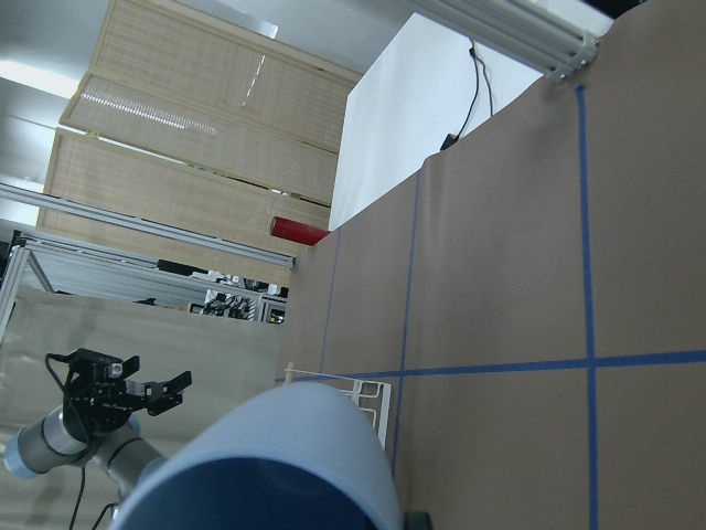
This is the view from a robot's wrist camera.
depth of the surface at [464, 360]
(in mm) Number only.
729

What's the distance to the surface at [260, 466] from the camera position (mm)? Number only.
204

Estimate how far from the lens the surface at [526, 420] is. (in mm) Number only.
595

Please tell me the depth of the surface at [330, 117] as seen from the camera. (in mm) Number only.
2421

Which is closer to where the photo was taken from, the surface at [214, 495] or the surface at [359, 468]?
surface at [359, 468]

